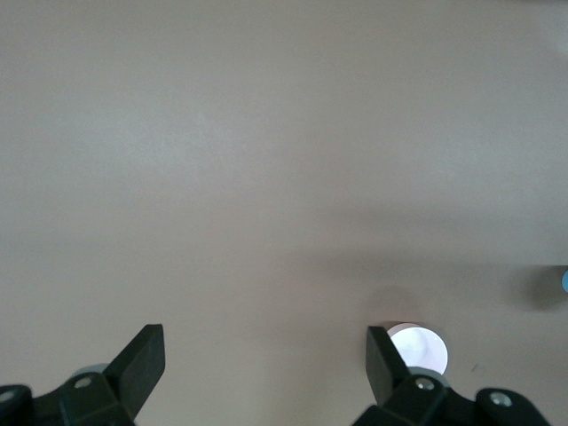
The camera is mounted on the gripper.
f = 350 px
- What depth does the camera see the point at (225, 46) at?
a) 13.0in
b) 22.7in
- b) 22.7in
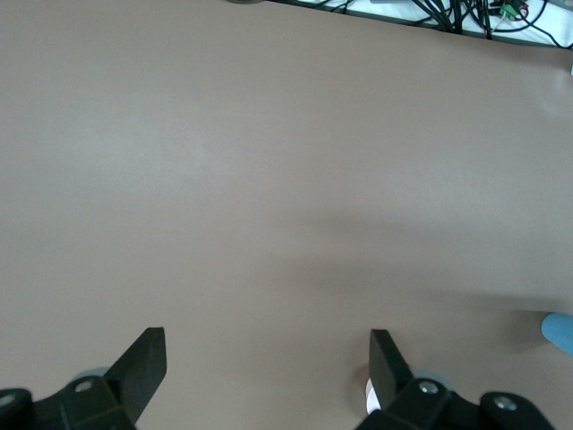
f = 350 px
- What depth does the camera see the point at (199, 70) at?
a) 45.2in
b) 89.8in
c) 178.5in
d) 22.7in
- d) 22.7in
